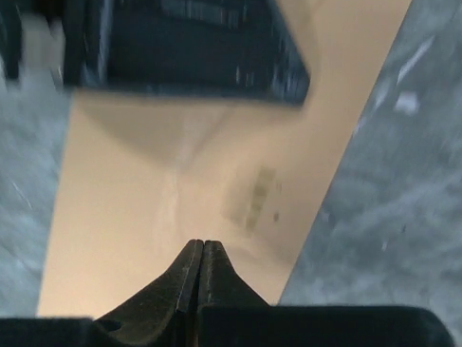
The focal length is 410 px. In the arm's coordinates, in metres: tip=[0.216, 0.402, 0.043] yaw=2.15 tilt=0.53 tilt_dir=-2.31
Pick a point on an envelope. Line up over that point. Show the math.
Envelope: at (187, 169)
Where the gripper would land: (218, 215)
Gap right in the image: about -0.013 m
Gap up in the image: about 0.020 m
Image right, in the arm's axes = (cos(yaw), sin(yaw)) = (cos(2.15), sin(2.15)) = (-0.547, 0.837)
Image up, in the arm's axes = (-sin(yaw), cos(yaw)) = (-0.837, -0.547)
Move = gap right * image right + gap up * image up = -0.013 * (-0.547, 0.837) + 0.020 * (-0.837, -0.547) = (-0.010, -0.022) m
Target = tip + move = (0.216, 0.402) + (-0.010, -0.022) = (0.206, 0.380) m
Distance to move = sqrt((-0.010)^2 + (-0.022)^2) = 0.024 m
Lined up before moving (within 0.02 m)? 0.024 >= 0.02, so no
